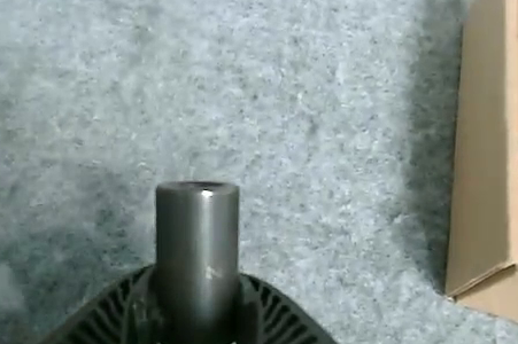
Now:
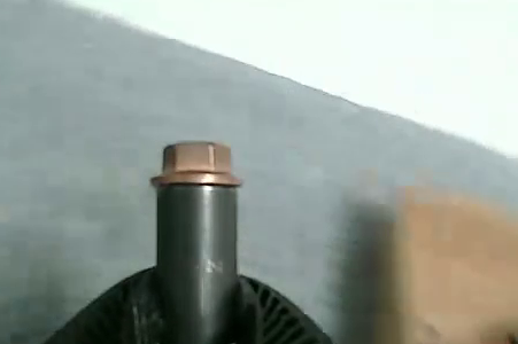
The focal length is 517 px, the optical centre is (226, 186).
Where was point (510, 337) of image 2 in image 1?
out of view
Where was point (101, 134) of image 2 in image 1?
out of view
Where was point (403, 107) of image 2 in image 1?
out of view
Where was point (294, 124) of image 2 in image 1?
out of view
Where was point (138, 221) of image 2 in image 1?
[156, 21]
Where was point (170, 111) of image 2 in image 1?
out of view
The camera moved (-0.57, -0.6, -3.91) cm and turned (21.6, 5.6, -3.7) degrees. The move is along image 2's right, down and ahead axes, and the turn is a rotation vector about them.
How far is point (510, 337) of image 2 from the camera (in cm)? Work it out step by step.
Same point in image 1: out of view, so can't triangulate
Depth ≈ 27.6 cm
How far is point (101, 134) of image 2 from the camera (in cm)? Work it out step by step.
Same point in image 1: out of view, so can't triangulate
Depth ≈ 33.0 cm
